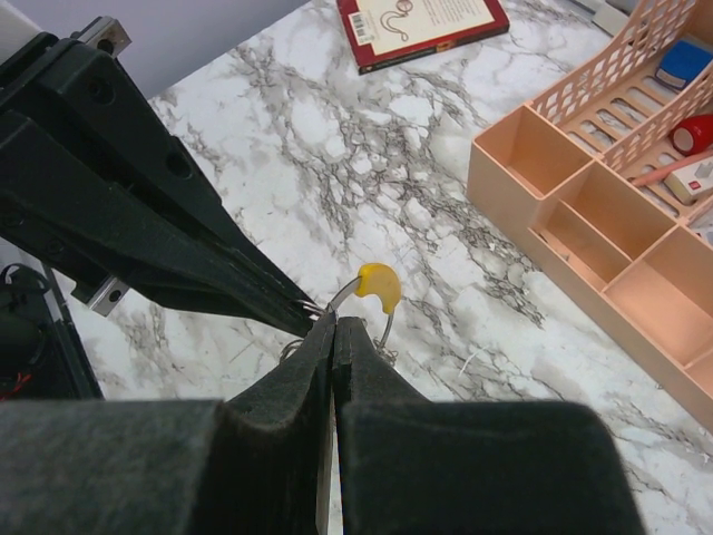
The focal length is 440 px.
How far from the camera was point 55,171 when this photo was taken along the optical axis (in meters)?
0.130

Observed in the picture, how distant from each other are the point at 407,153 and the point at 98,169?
1.285 feet

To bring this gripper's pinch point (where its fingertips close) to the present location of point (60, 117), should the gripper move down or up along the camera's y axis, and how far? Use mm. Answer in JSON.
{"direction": "up", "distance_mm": 65}

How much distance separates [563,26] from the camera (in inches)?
21.37

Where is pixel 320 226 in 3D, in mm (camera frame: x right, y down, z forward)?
(-41, -46, 474)

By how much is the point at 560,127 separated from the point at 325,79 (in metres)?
0.292

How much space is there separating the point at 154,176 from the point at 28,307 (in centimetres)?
44.8

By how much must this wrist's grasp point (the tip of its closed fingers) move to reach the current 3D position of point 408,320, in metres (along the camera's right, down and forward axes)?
(0.054, 0.030, 0.268)

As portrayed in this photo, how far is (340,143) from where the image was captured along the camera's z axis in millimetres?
517

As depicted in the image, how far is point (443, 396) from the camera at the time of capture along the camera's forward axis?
384mm

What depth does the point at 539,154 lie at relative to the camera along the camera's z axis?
414 mm

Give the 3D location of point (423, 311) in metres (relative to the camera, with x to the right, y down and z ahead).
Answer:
(0.062, 0.040, 0.418)

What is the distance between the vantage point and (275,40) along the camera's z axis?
1.997 feet

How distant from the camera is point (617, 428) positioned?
0.353m

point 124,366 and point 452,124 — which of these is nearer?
point 124,366

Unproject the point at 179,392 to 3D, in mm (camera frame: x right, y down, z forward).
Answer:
(-173, 119, 422)

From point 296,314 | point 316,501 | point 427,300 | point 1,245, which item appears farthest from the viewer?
point 1,245

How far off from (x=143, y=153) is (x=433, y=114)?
1.397 feet

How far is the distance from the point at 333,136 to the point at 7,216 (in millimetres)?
417

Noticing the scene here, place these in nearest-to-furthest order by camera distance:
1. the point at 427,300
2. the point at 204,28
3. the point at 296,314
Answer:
the point at 296,314 < the point at 427,300 < the point at 204,28

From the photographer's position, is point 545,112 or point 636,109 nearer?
point 545,112

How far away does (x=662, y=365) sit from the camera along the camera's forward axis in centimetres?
34.2

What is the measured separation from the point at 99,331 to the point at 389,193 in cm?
34.3

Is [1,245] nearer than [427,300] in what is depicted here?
No

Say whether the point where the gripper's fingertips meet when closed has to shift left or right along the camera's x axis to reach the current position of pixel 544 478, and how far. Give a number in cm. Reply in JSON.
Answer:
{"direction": "right", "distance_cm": 2.0}

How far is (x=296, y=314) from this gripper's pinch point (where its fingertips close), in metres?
0.035

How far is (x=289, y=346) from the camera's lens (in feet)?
1.279
